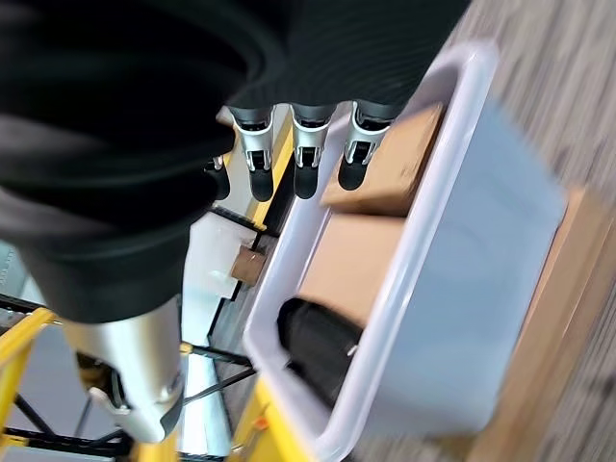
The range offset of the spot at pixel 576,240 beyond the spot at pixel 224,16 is 35 cm.
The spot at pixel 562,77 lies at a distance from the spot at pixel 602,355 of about 61 cm.
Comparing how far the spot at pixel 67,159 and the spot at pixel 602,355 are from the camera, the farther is the spot at pixel 602,355.
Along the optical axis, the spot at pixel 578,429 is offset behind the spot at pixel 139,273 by 40 cm.
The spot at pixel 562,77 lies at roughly 69 cm from the camera.
